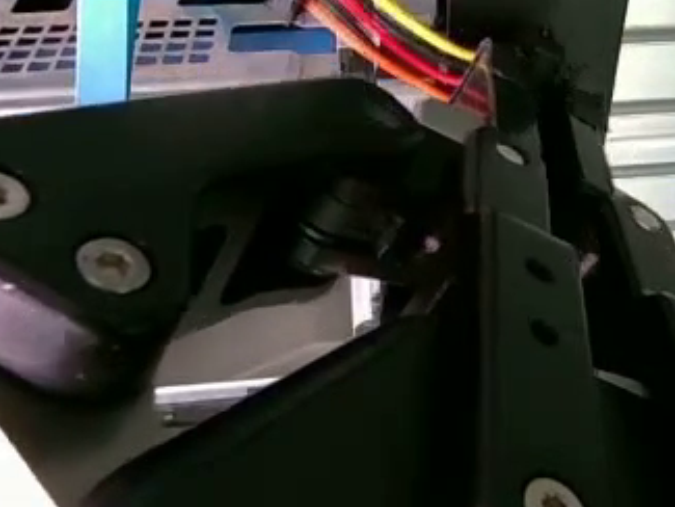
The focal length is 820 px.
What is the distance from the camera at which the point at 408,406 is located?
0.262 ft

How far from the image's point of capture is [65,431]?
0.239ft

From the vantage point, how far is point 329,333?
250mm

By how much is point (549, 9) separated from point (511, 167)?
0.175 ft

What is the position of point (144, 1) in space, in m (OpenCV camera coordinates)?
(-0.055, -0.073, 0.240)

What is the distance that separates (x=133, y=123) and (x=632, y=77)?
325 millimetres

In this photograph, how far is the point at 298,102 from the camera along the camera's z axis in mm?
106

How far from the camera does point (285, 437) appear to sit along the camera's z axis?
0.236 ft

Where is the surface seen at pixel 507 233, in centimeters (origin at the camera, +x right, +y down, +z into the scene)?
(2.0, -0.2, 9.6)

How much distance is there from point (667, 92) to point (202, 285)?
0.333m

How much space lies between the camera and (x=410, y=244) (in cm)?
11.6

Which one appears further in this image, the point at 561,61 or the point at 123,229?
the point at 561,61

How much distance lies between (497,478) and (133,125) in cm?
5.3

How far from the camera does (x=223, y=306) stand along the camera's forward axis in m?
0.104

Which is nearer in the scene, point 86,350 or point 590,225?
point 86,350

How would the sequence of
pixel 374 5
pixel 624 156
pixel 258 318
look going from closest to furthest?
1. pixel 374 5
2. pixel 258 318
3. pixel 624 156

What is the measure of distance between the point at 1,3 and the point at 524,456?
22.3 centimetres

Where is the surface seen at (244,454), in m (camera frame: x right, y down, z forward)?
(-0.007, 0.016, 0.069)

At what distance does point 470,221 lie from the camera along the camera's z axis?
100 millimetres

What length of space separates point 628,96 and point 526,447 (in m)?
0.340

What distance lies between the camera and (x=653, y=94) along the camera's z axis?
37.2 centimetres

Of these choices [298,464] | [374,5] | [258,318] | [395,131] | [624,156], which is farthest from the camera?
[624,156]

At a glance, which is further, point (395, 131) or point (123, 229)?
point (395, 131)
